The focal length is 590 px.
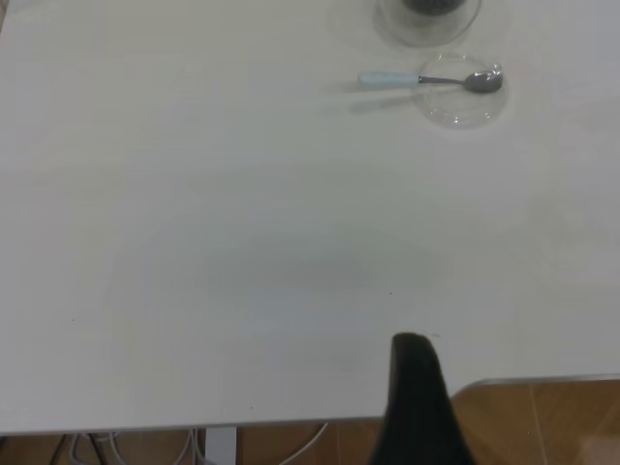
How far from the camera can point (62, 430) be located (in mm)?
455

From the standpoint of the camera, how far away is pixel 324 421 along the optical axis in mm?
456

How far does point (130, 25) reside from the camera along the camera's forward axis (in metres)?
0.620

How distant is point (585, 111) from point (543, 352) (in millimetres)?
240

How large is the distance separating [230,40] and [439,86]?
0.217 meters

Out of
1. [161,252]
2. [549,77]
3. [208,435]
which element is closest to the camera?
[161,252]

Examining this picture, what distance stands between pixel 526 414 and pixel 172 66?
0.951 meters

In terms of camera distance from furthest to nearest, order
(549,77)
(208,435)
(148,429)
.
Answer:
(208,435)
(549,77)
(148,429)

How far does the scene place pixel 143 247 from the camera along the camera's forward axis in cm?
51.5

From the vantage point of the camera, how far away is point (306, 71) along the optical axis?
592 mm

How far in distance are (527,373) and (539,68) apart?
0.992ft

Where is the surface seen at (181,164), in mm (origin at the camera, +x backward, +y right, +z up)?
(-550, -125, 70)

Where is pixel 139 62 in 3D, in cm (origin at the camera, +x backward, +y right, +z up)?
(-60.0, -17.8, 17.8)

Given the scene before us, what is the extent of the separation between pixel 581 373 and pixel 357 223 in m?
0.214

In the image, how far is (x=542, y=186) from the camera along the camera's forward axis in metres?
0.532

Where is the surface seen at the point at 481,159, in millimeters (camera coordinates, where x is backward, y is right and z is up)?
(-545, 151, 73)

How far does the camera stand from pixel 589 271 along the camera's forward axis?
49.8 centimetres

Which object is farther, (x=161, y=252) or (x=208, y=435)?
(x=208, y=435)

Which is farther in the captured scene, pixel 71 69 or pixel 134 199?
pixel 71 69

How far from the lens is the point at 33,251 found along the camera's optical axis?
516 mm

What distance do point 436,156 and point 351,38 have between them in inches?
6.33

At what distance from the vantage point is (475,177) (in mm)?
537
